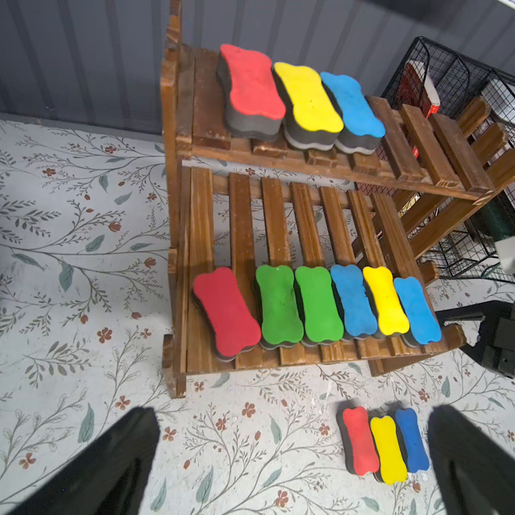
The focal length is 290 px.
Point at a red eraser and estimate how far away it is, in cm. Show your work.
Location: (226, 312)
Opposite edges: (212, 272), (242, 350)
Size in pixels = √((242 − 212)² + (350 − 272)²) = 84 px
True size ≈ 6.7 cm
Distance from the camera = focal length × true size ÷ size in pixels = 290 × 6.7 ÷ 84 = 23.1 cm
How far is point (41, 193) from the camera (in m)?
0.409
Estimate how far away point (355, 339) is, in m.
0.288
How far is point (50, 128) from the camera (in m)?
0.463
